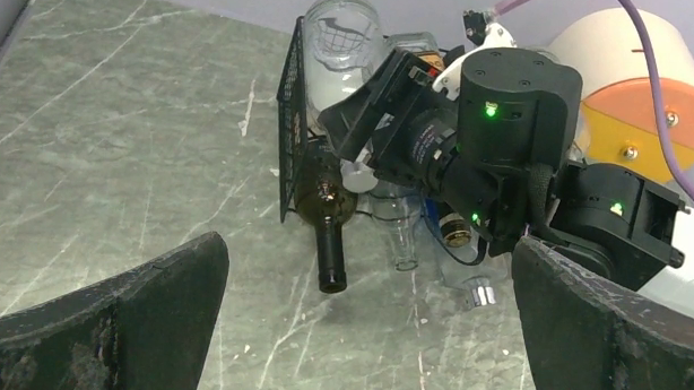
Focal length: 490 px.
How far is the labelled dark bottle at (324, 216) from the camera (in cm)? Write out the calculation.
True size ≈ 5.9 cm
Opposite edges: (305, 222), (355, 207)
Size in pixels = √((355 - 305)² + (222 - 207)²) = 52 px
Distance = focal length · true size / size in pixels = 490 · 5.9 / 52 = 55.6 cm
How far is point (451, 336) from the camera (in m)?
0.585
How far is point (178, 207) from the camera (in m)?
0.546
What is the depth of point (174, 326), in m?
0.109
